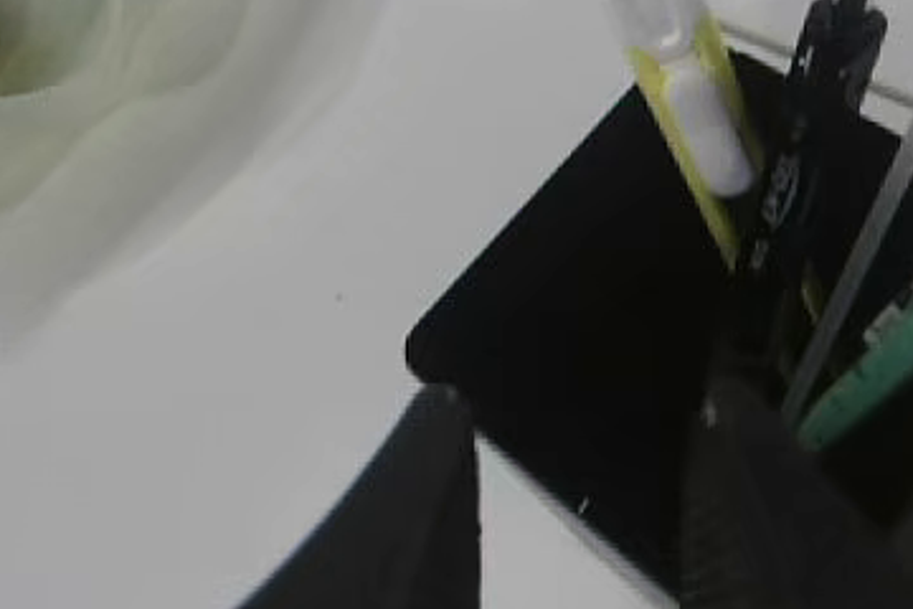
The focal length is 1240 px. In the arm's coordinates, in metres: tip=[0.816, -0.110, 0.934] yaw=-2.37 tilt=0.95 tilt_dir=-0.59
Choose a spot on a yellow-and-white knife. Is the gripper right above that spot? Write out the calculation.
Yellow-and-white knife: at (683, 117)
Going straight down, the gripper lands at: (674, 531)
Gap right in the image ≈ 0.005 m
Gap up in the image ≈ 0.064 m
Image right, in the arm's axes = (cos(yaw), sin(yaw)) = (cos(-2.37), sin(-2.37)) = (-0.717, -0.697)
Image up, in the arm's axes = (-sin(yaw), cos(yaw)) = (0.697, -0.717)
Move = gap right · image right + gap up · image up = 0.005 · (-0.717, -0.697) + 0.064 · (0.697, -0.717) = (0.041, -0.049) m
New position = tip + move = (0.816, -0.110) + (0.041, -0.049) = (0.857, -0.159) m
Distance to move = √(0.041² + (-0.049)²) = 0.064 m
Lined up (within 0.02 m)? 0.064 ≥ 0.02, so no
